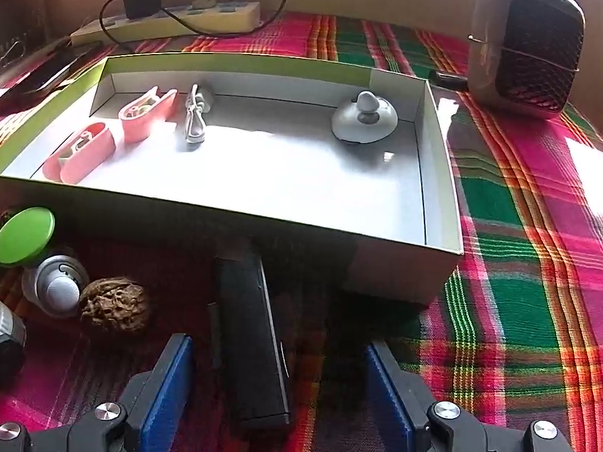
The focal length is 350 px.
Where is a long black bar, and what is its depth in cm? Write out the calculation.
Pixel: (253, 345)
Opposite edges: (212, 345), (275, 330)
Apparent size = √((275 − 212)² + (345 − 330)²) = 65 px
Physical size ≈ 2.0 cm
Depth = focal length × physical size / apparent size = 350 × 2.0 / 65 = 10.8 cm
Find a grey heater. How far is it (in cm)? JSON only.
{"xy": [529, 46], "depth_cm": 19.4}
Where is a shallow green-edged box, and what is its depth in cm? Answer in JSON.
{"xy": [218, 215], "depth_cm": 12.2}
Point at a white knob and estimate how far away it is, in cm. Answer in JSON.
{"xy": [363, 118], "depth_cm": 18.9}
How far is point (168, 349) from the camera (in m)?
0.104
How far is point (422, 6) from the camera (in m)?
0.380
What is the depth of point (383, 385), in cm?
9.0
